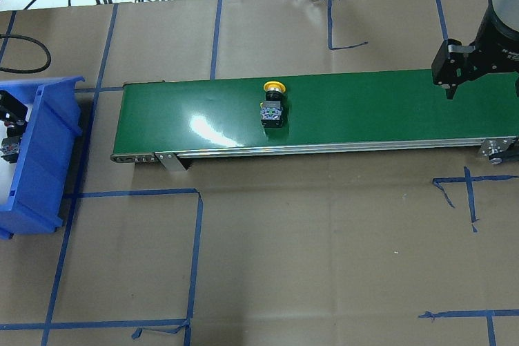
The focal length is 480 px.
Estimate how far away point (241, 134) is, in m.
0.862
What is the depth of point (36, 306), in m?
0.827
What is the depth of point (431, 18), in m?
1.031
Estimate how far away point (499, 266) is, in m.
0.806
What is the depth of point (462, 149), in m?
0.894
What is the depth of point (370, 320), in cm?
77.9
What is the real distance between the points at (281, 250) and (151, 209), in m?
0.257
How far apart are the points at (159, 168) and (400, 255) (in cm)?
47.9
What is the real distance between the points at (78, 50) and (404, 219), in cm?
79.0
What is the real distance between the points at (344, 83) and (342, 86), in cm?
0.6
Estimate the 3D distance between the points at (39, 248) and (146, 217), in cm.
19.6
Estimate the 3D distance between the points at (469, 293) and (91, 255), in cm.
65.9
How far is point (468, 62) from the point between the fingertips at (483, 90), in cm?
8.5
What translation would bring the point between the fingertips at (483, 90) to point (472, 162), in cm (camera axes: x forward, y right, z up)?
24.7, 6.2, -8.1
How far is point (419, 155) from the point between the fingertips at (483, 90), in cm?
26.8
